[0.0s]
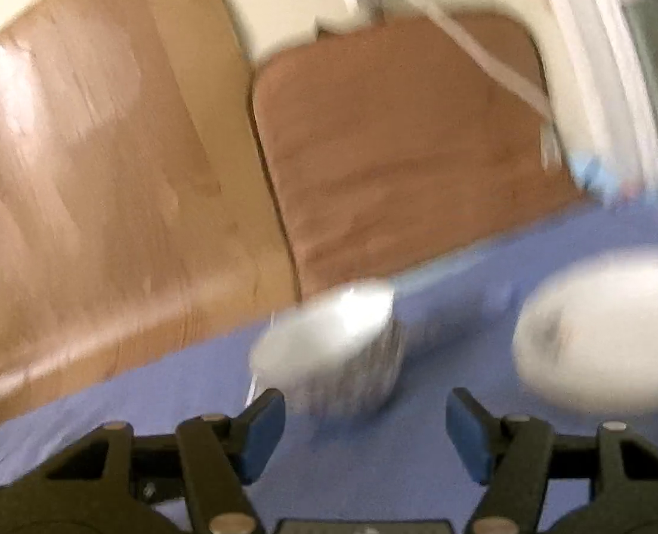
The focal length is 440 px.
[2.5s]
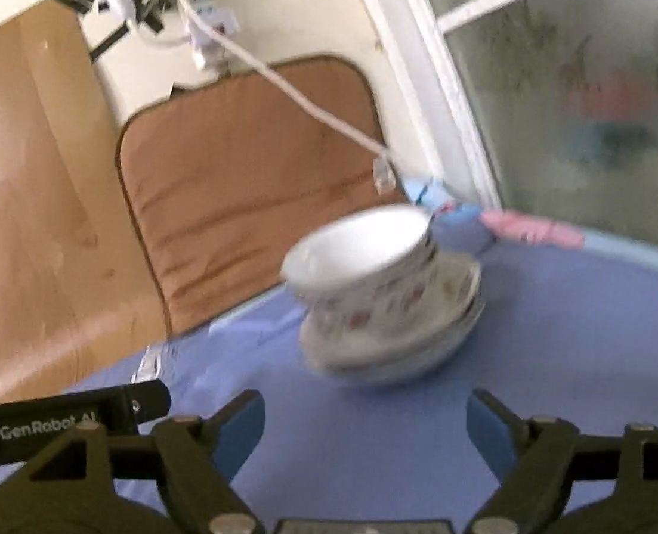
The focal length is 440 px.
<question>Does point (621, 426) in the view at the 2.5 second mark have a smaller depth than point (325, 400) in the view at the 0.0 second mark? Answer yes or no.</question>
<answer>yes</answer>
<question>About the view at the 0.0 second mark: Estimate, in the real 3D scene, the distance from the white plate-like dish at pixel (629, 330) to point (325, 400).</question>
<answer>15.2 cm</answer>
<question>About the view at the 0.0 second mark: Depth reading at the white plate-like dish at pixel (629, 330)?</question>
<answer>17.1 cm</answer>
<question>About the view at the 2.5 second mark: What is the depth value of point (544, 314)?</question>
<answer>22.6 cm</answer>
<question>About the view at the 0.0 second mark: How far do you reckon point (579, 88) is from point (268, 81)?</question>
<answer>40.6 cm</answer>
